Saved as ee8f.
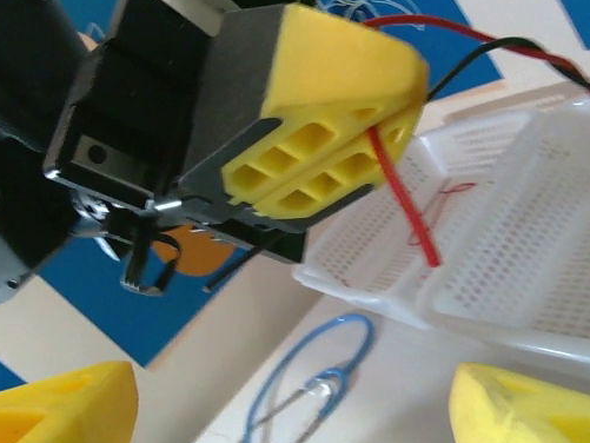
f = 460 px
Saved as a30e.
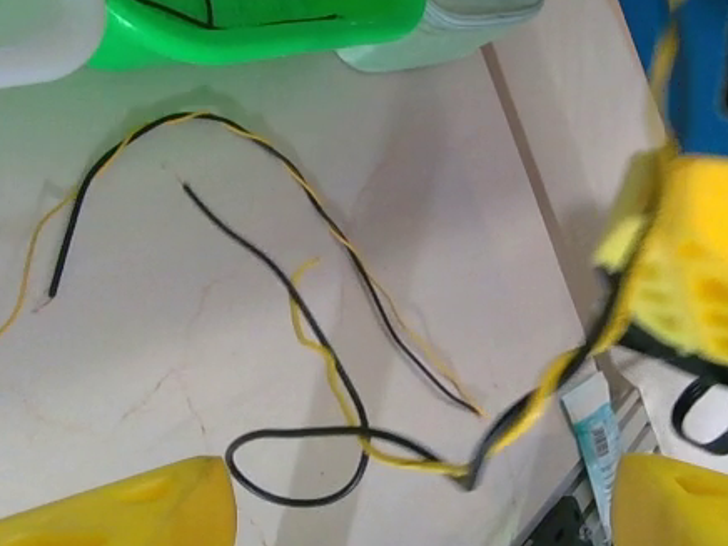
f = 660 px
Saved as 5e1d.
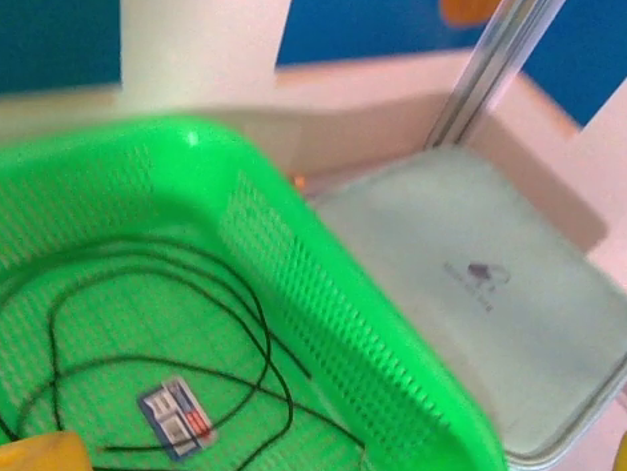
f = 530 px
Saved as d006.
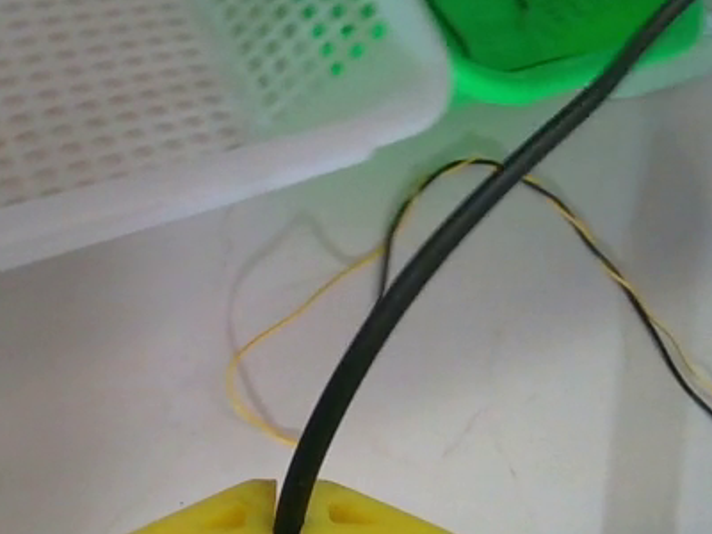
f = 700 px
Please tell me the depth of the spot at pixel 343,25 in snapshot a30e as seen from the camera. 36.6cm
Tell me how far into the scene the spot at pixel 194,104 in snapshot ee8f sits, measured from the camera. 14.8cm
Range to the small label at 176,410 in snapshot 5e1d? 36.3cm
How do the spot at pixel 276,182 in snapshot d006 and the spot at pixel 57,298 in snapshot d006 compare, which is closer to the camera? the spot at pixel 276,182 in snapshot d006
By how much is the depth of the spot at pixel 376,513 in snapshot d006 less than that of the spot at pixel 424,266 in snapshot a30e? 44.0cm
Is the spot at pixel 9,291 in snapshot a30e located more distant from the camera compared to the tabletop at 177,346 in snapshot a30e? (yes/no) no
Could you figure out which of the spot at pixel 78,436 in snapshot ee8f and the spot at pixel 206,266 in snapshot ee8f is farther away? the spot at pixel 206,266 in snapshot ee8f
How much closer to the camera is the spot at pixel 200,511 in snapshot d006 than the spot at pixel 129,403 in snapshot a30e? 25.4cm
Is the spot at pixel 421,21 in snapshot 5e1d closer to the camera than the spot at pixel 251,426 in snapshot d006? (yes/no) no
